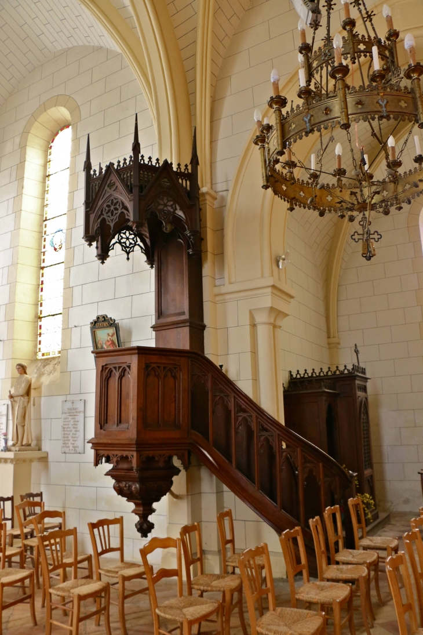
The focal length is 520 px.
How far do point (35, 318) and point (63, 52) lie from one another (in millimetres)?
4419

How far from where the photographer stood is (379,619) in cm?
411

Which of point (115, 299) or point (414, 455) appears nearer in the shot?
point (115, 299)

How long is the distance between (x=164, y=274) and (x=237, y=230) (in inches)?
40.3

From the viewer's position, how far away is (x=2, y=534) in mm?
5020

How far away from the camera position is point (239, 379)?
6.07 metres

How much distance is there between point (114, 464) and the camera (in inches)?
192

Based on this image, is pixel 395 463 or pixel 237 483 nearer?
pixel 237 483

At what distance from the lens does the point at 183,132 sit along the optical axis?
6.62 m

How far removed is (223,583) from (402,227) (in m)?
7.76

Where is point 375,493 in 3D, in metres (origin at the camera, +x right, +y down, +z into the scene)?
(2.58, 2.77, 8.28)

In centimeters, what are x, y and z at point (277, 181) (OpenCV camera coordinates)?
(59, -123, 472)

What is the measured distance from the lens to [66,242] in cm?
773

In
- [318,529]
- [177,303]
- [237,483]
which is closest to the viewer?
[318,529]

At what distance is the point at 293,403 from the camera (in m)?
7.49

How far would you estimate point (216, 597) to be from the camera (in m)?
4.87

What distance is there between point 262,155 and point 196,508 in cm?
379

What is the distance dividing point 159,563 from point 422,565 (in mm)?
3376

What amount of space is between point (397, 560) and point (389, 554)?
5.80 ft

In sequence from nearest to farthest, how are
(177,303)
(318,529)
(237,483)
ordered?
1. (318,529)
2. (237,483)
3. (177,303)

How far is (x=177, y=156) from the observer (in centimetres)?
654

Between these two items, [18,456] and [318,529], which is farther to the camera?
[18,456]

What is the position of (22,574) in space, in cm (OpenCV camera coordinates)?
(-150, 205, 418)
